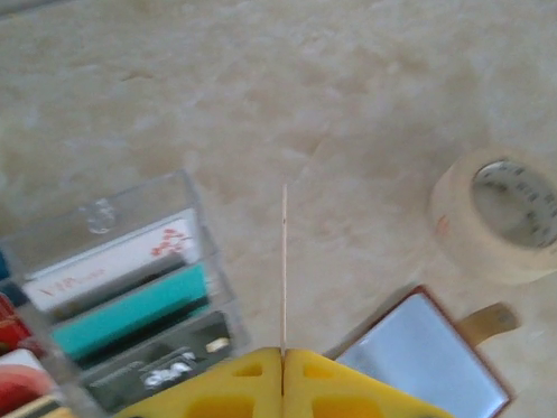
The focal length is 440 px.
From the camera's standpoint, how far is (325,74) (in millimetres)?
438

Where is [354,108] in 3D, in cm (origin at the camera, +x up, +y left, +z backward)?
(9.7, -7.3, -42.3)

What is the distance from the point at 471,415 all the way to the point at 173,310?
21.4cm

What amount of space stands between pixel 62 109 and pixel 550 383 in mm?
448

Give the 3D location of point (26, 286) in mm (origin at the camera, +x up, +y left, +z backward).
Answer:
(-38, 124, -215)

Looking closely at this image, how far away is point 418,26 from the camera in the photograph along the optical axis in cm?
49.3

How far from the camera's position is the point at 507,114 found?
451 mm

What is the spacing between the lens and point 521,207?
1.299 ft

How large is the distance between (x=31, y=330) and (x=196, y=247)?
0.316 ft

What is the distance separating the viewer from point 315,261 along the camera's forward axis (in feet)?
1.132

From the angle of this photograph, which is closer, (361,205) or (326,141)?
(361,205)

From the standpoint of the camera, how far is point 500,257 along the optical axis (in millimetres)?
330

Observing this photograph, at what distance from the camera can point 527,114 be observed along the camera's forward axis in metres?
0.456

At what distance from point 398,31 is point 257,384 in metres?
0.487

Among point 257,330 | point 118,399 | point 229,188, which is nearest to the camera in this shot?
point 118,399

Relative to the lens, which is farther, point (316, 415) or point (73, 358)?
point (73, 358)

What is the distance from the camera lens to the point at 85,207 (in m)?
0.239
